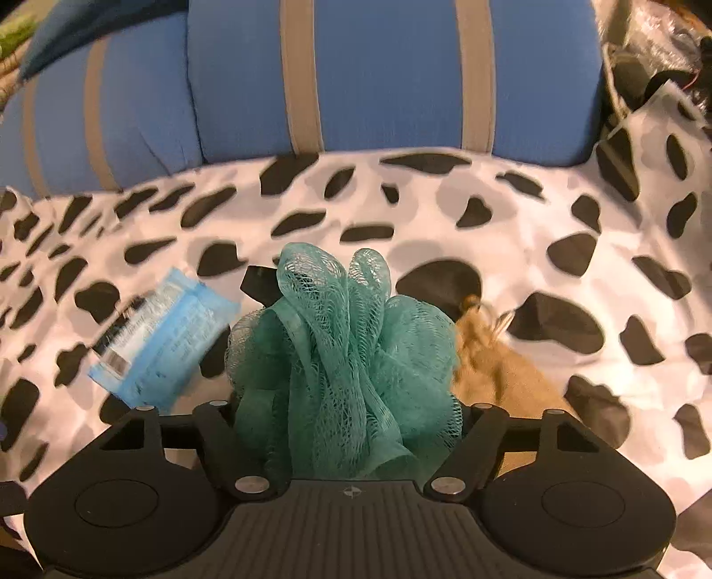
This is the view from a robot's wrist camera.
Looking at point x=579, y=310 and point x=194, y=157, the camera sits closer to point x=579, y=310.
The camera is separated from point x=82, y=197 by 46.2cm.
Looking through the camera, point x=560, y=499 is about 4.4cm away.
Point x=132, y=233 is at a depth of 35.2cm.
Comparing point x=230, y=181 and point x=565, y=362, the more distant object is point x=230, y=181.
